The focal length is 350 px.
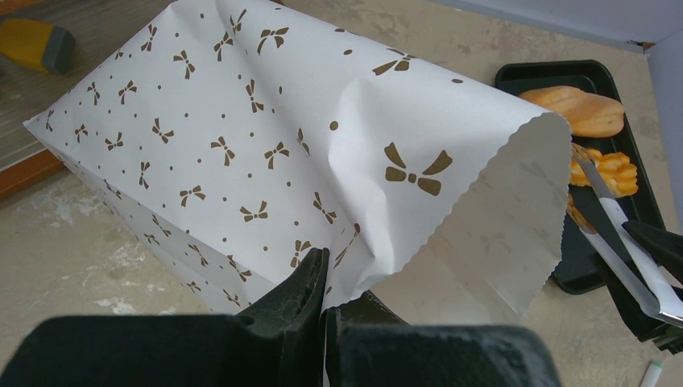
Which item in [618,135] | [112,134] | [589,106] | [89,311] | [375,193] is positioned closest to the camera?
[375,193]

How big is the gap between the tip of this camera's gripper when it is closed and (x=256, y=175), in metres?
0.090

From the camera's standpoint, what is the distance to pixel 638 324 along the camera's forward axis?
1.046 ft

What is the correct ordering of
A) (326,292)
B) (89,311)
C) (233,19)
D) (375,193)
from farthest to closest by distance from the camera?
(89,311), (233,19), (375,193), (326,292)

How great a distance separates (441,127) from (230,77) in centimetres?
16.0

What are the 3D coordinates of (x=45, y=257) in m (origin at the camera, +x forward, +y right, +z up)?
(0.329, -0.289, -0.058)

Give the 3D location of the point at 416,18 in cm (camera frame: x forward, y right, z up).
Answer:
(51.3, 10.3, 26.6)

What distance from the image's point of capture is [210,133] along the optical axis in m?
0.226

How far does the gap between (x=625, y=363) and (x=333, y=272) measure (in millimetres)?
596

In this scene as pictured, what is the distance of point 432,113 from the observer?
0.118 m

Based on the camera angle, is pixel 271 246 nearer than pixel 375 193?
No

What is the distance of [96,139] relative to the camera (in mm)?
264

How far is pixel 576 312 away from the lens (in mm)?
488

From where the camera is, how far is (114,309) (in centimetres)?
33.7

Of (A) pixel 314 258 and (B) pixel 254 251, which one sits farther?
(B) pixel 254 251

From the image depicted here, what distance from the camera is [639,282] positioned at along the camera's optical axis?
0.308 metres

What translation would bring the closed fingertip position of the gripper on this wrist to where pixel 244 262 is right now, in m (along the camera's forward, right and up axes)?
(0.062, -0.055, -0.016)

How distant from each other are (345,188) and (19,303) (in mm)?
370

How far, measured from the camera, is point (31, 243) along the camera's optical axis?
1.077 ft

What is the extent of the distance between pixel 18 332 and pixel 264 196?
0.295 meters

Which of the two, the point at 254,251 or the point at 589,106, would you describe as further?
the point at 589,106

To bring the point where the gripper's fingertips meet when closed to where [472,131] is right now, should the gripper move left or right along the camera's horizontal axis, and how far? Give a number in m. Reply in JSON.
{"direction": "right", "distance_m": 0.047}

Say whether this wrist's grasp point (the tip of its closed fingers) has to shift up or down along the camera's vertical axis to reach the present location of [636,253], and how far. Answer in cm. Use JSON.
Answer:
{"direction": "down", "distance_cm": 2.6}

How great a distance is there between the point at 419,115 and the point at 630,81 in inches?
28.46

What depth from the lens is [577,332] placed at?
18.98 inches

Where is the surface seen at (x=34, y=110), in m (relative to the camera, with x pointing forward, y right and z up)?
(0.349, -0.318, 0.088)

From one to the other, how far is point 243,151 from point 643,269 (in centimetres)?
34.3
